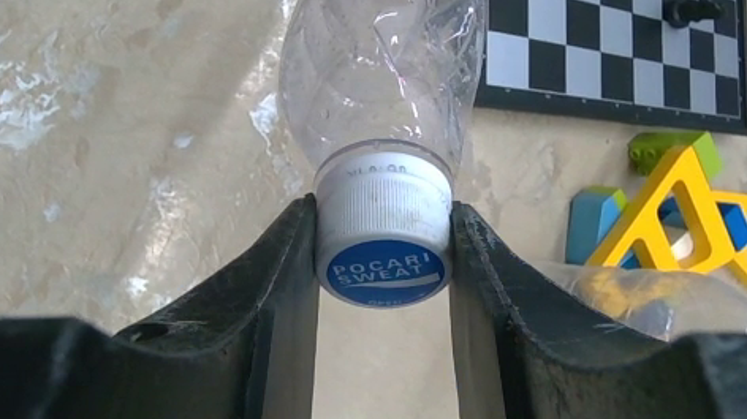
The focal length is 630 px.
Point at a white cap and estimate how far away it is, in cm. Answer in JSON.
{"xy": [382, 200], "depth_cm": 12.6}
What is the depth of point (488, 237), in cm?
11.8
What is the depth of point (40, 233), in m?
0.292
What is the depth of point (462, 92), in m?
0.162
